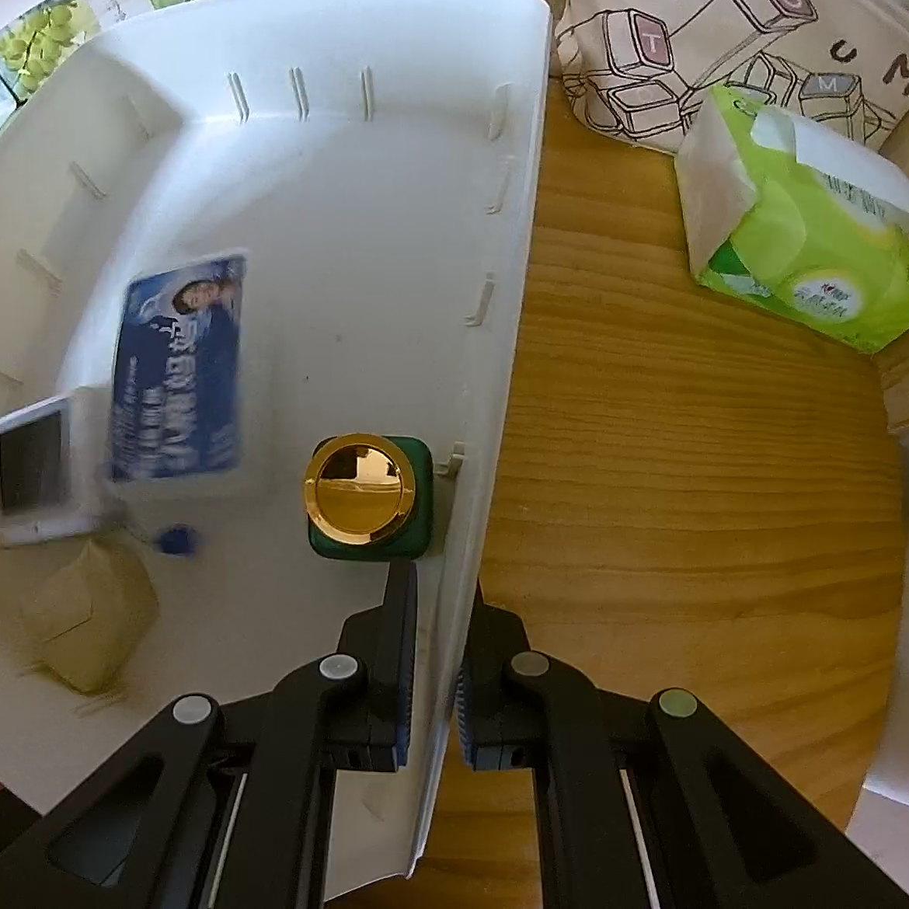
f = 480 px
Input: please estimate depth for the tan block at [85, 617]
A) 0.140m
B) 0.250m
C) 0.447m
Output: A)
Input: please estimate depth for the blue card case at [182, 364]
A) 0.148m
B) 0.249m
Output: A)
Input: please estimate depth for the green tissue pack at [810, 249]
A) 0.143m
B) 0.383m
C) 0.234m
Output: A)
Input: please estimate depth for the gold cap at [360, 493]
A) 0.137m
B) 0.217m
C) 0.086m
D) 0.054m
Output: A)
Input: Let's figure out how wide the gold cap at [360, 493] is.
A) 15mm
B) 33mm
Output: B)
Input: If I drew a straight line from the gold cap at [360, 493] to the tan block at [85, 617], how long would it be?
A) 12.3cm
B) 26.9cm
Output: A)
